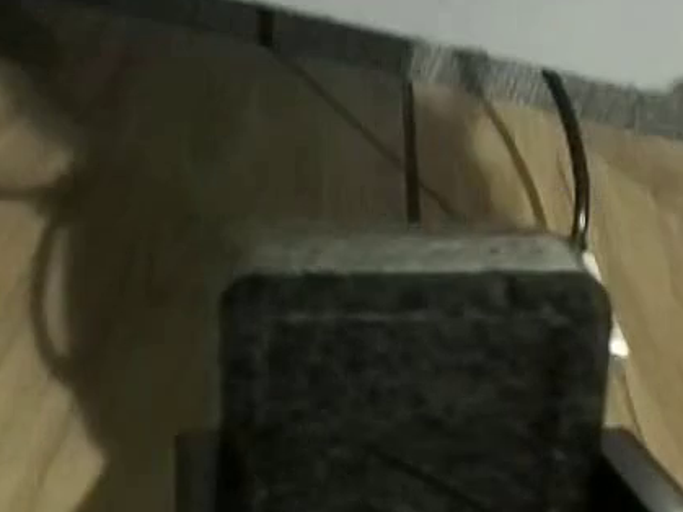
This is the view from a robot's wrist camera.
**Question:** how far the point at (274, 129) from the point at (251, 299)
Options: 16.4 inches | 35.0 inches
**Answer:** 35.0 inches

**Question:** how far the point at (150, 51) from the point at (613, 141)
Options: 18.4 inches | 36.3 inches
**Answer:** 18.4 inches

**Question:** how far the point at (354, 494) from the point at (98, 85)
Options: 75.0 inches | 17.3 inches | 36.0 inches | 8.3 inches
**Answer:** 36.0 inches

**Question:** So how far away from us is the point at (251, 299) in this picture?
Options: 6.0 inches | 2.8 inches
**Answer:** 6.0 inches

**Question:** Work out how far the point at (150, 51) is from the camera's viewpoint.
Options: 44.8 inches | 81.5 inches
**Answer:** 44.8 inches

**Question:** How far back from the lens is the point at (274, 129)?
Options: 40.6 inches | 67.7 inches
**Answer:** 40.6 inches

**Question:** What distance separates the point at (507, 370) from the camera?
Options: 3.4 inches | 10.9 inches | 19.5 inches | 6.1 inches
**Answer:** 6.1 inches

